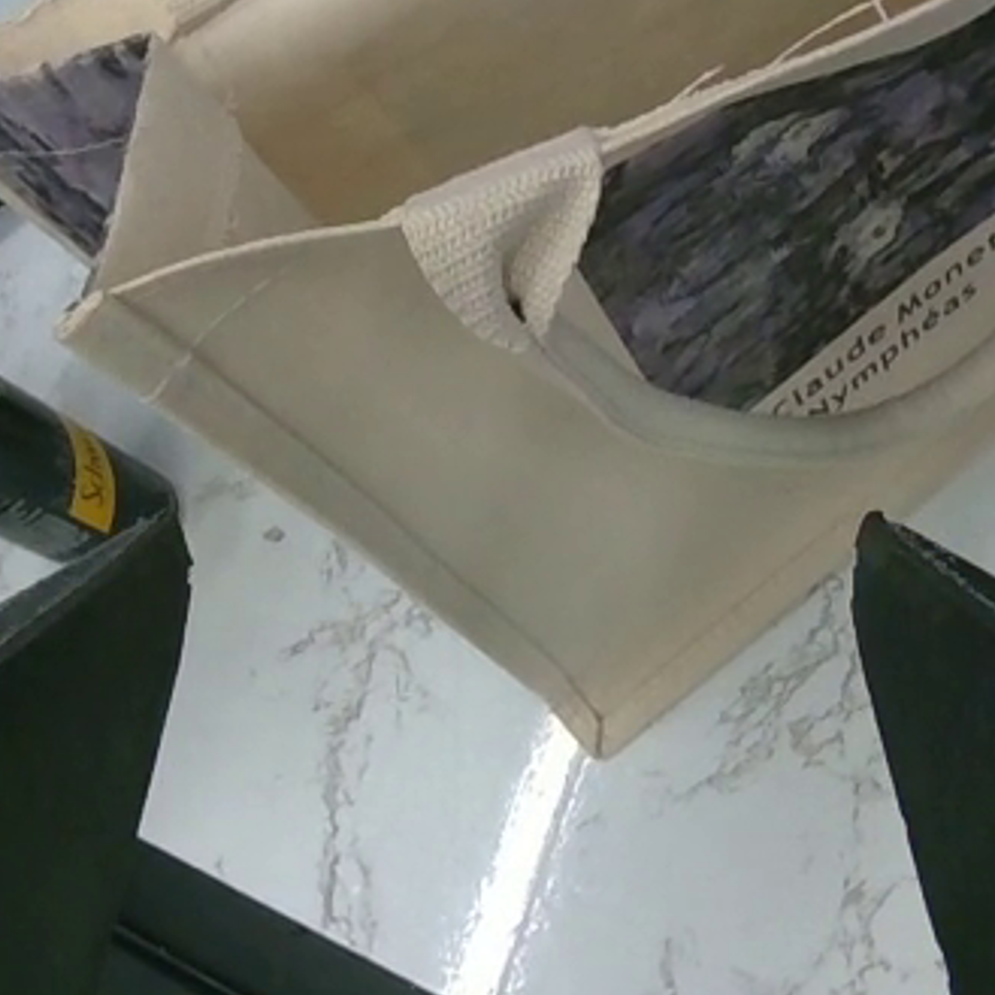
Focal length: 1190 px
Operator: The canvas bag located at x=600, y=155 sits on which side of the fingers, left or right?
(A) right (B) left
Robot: A
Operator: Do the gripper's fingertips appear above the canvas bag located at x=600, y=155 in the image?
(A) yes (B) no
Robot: B
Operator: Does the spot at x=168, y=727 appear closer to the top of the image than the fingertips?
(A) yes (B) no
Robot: B
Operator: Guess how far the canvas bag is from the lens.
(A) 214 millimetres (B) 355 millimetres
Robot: A
